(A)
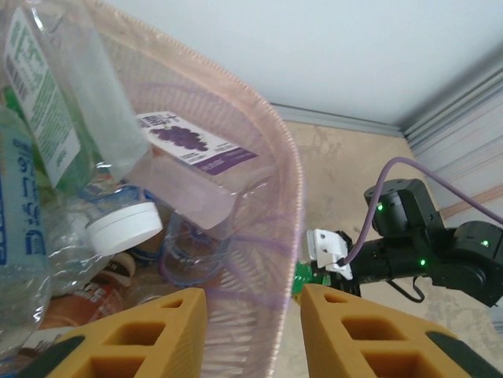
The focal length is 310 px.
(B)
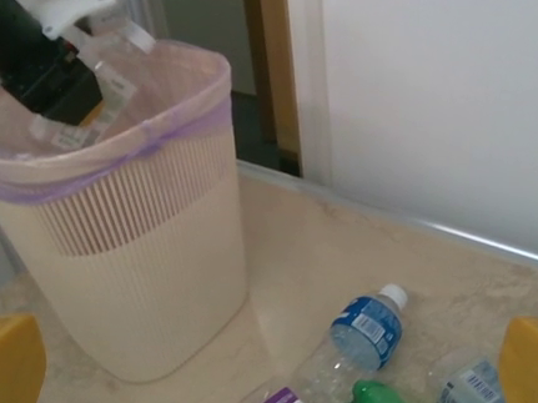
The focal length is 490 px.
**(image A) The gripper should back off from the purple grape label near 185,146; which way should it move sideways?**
right

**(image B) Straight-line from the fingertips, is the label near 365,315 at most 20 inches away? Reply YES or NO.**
YES

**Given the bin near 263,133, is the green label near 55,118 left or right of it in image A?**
left

